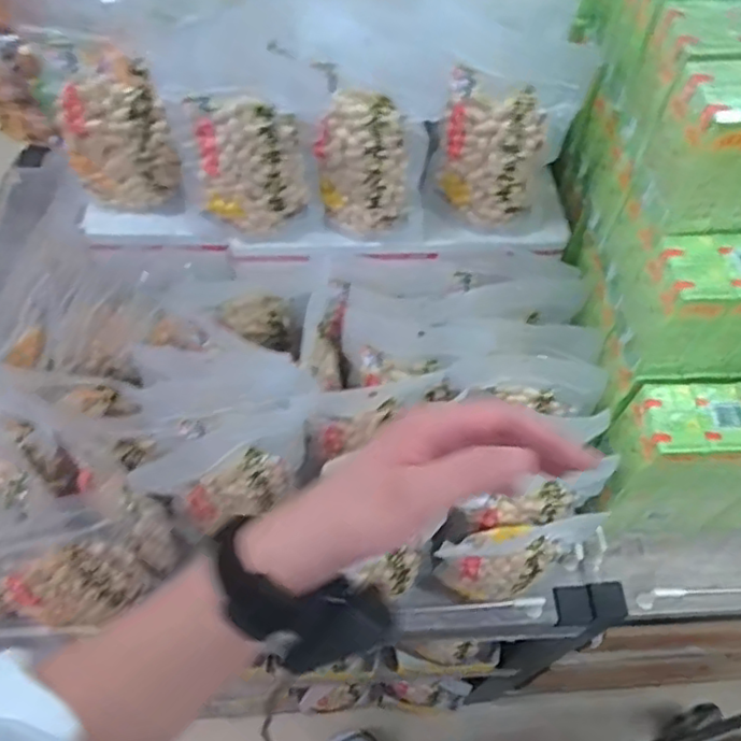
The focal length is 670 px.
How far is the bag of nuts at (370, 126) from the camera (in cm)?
70.6
